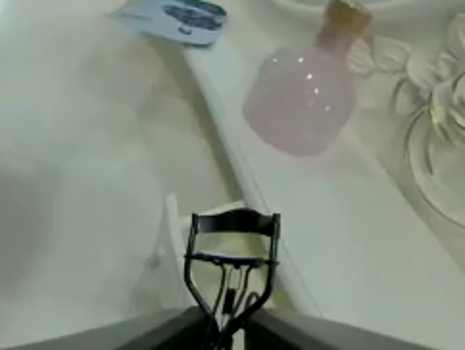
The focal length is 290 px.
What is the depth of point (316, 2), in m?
0.251
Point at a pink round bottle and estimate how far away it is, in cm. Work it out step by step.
Location: (300, 99)
Opposite edges: (277, 147), (349, 3)
Size in pixels = √((349 - 277)² + (147 - 3)²) = 161 px
True size ≈ 10.6 cm
Depth = focal length × true size / size in pixels = 290 × 10.6 / 161 = 19.1 cm
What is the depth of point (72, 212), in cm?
22.1
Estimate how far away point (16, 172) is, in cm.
22.6
